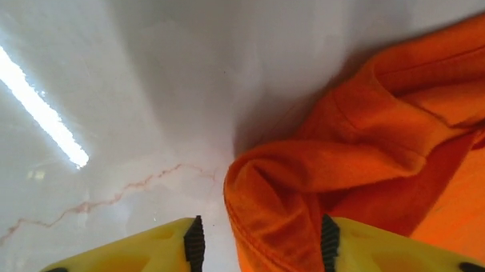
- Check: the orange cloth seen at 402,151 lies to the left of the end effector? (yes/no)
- No
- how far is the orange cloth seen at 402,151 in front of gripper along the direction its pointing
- Ignoring sideways offset, the orange cloth seen at 402,151 is ahead of the fingertips along the gripper's axis by 1.4 inches.
